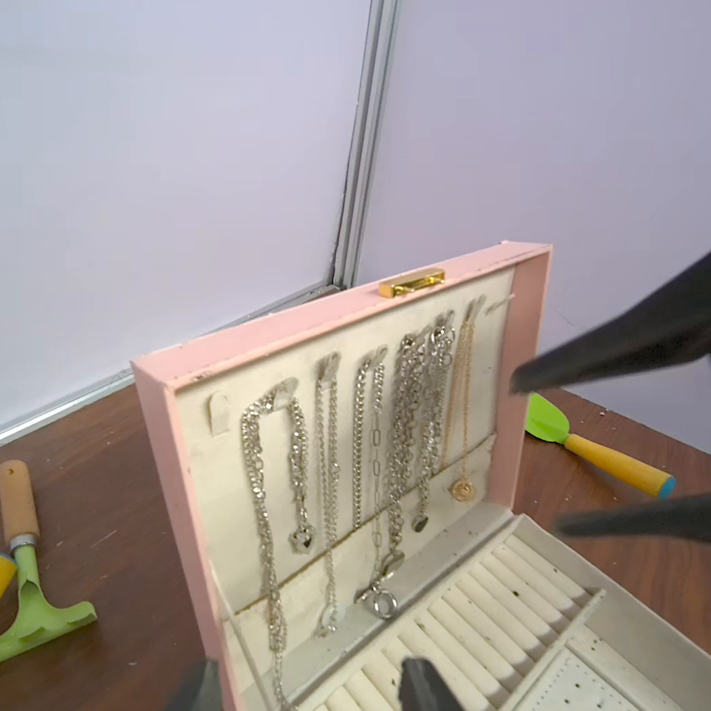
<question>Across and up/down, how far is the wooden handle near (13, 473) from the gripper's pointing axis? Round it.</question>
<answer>Left: 25 centimetres, down: 14 centimetres.</answer>
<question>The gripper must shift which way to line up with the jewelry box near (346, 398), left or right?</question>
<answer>Right.</answer>
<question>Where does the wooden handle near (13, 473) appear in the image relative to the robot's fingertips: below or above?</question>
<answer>Above.</answer>
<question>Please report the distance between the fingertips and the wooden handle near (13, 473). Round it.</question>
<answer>39 centimetres.</answer>
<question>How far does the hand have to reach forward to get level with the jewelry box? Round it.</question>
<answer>14 centimetres.</answer>
